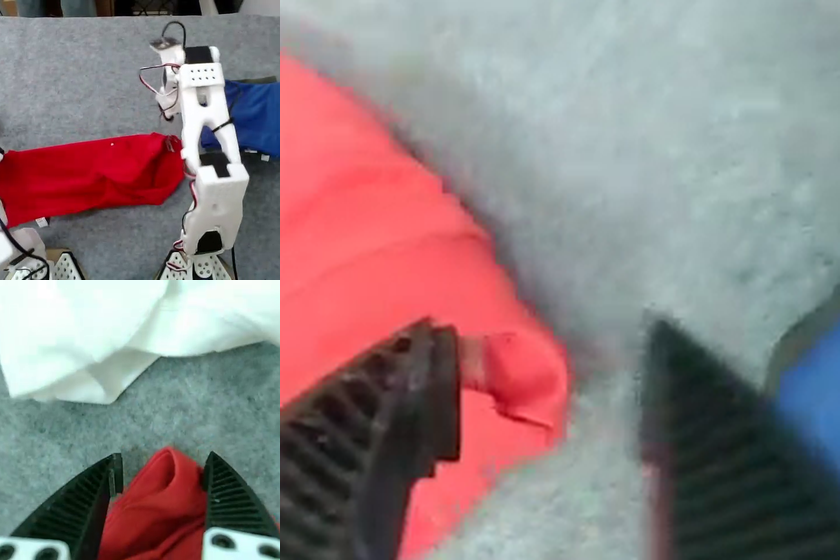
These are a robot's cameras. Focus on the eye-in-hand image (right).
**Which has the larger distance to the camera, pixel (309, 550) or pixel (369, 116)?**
Pixel (369, 116).

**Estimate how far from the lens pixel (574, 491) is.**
9.0 inches.

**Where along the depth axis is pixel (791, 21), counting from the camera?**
6.9 inches.

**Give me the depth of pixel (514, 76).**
7.1 inches.

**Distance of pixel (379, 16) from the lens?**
6.8 inches.

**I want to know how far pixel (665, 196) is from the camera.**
7.6 inches.

